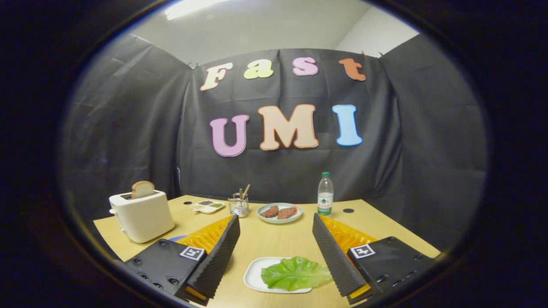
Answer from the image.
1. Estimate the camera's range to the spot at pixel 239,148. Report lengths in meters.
about 0.992 m
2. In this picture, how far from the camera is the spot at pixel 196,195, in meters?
about 1.003 m
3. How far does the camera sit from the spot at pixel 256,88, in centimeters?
about 99.3 cm
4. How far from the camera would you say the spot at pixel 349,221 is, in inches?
about 18.6 in
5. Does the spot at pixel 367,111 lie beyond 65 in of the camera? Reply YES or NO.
NO
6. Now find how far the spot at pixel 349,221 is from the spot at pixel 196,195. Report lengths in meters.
about 1.072 m
